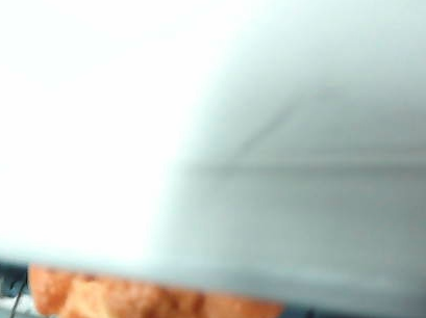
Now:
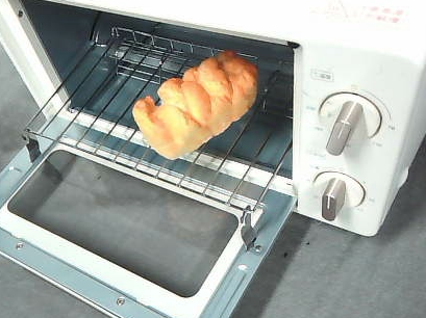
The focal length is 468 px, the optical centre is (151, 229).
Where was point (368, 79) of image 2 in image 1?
out of view
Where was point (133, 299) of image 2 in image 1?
out of view
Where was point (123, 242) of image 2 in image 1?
out of view
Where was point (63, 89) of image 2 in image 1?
out of view
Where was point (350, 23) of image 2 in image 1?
out of view
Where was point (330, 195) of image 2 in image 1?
out of view
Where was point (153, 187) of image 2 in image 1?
out of view
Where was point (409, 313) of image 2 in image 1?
out of view
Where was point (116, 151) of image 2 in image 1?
out of view
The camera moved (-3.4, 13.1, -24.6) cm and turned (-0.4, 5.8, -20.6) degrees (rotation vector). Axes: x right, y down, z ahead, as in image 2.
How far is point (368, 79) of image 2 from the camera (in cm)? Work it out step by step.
Match in image 1: out of view, so can't triangulate
Depth by eye ≈ 25.9 cm
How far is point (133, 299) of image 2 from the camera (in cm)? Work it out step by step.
Match in image 1: out of view, so can't triangulate
Depth by eye ≈ 39.5 cm
